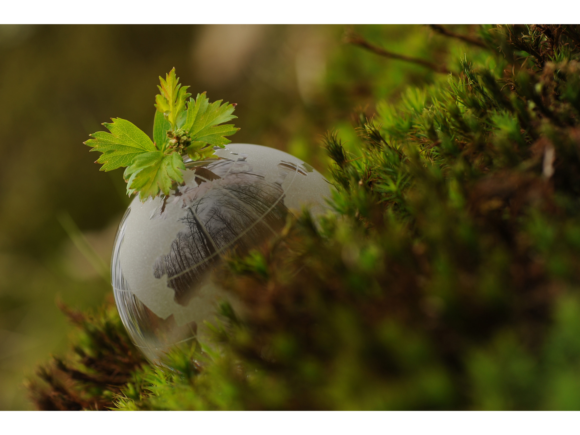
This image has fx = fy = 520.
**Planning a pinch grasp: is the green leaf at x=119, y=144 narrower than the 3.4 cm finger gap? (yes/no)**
Yes.

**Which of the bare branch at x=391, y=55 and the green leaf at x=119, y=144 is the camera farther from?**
The bare branch.

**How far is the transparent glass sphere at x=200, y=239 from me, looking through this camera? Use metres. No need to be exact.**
0.13 m.

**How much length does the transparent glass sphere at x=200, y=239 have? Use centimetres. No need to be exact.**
6 cm.

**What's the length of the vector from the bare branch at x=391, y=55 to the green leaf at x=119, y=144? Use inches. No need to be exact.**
4 in.

